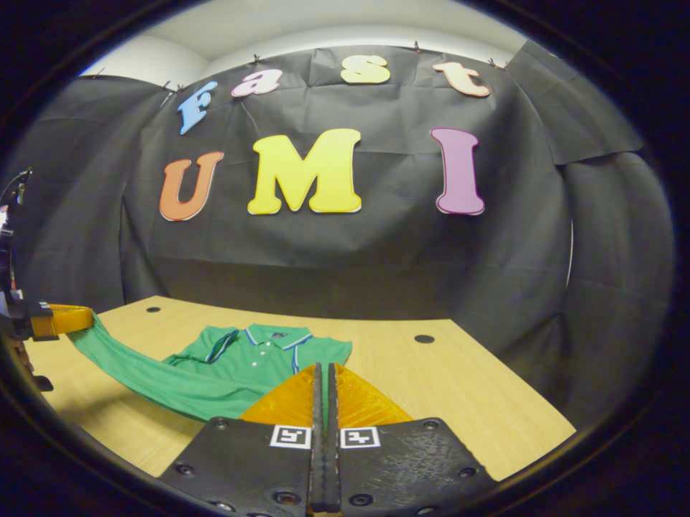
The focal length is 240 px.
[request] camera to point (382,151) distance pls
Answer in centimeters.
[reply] 61.0 centimeters
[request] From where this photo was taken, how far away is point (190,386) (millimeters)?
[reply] 249 millimeters
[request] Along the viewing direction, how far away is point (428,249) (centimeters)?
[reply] 60.9 centimeters
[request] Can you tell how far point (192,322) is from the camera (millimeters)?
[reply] 533 millimeters
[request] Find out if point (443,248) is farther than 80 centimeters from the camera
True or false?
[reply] False
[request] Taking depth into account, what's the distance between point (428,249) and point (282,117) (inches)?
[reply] 27.9 inches
